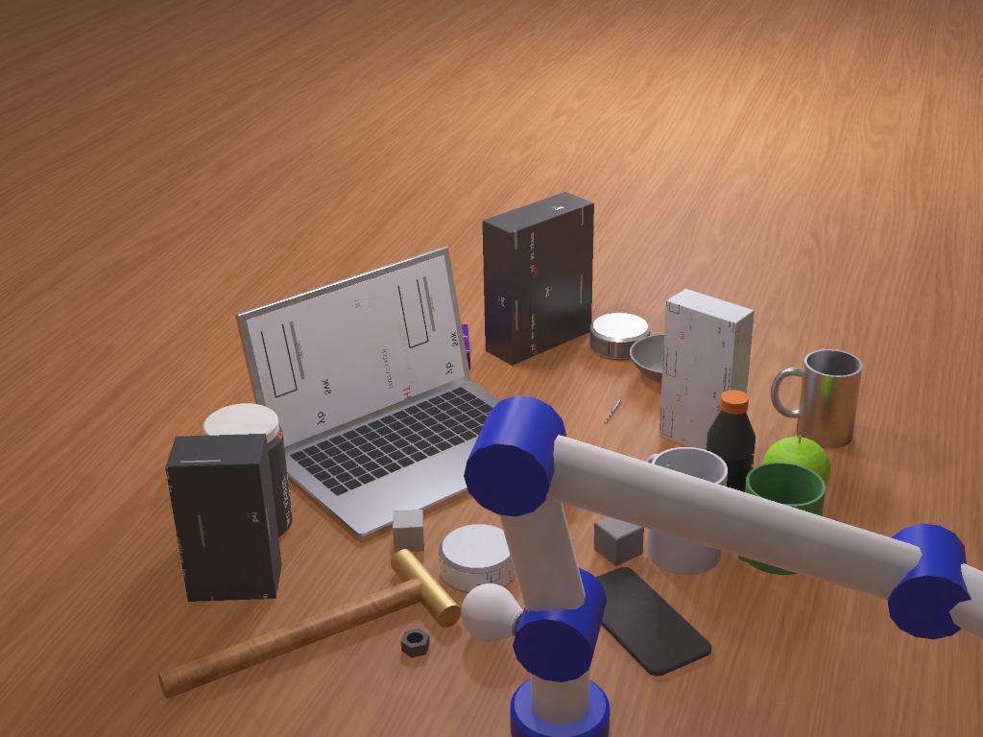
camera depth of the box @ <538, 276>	5.9 ft
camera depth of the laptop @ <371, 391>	5.5 ft
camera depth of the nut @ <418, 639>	4.3 ft
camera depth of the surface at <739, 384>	5.1 ft
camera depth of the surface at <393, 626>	4.4 ft
